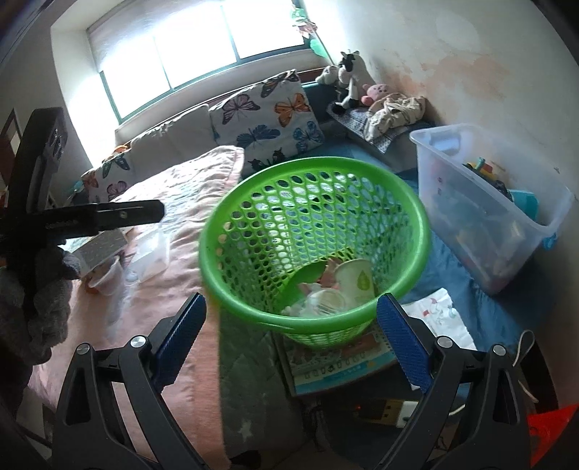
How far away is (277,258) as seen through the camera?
422 mm

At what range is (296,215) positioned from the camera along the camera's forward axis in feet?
1.295

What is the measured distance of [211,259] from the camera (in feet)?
0.793

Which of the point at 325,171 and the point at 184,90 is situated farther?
the point at 184,90

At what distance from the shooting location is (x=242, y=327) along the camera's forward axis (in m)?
0.239

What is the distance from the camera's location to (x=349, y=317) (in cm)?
16.1

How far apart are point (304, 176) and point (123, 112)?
7.913 ft

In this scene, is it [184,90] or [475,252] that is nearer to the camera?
[475,252]

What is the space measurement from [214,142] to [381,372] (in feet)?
4.110

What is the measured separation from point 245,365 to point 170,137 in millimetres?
1273

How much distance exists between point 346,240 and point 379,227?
98mm

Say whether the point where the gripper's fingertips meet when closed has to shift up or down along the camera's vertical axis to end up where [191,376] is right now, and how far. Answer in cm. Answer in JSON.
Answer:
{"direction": "down", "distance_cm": 8.4}

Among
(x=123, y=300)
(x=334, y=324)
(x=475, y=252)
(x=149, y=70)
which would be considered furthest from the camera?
(x=149, y=70)

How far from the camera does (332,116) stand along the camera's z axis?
1155 mm

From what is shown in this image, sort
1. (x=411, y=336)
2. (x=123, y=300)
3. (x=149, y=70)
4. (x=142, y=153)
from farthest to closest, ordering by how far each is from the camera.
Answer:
(x=149, y=70) → (x=142, y=153) → (x=123, y=300) → (x=411, y=336)

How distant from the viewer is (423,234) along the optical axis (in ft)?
0.655

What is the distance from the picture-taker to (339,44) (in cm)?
105.5

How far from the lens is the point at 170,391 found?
135 millimetres

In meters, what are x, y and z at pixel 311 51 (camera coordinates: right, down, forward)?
(0.176, -1.603, 1.477)

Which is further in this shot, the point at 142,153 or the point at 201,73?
the point at 201,73

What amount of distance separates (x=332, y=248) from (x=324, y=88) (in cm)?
114.9

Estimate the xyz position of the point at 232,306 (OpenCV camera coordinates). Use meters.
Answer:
(-0.052, 0.065, 0.185)

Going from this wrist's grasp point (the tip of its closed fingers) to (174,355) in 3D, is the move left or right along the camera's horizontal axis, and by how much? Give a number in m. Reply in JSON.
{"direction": "left", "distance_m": 0.048}

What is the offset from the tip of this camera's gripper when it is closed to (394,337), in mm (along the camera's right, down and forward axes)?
(45, 10, -44)

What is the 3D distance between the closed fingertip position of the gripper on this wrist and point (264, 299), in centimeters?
27.2

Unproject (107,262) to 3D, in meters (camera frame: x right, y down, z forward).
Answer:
(-0.281, 0.045, 0.253)

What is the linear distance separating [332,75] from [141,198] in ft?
3.928
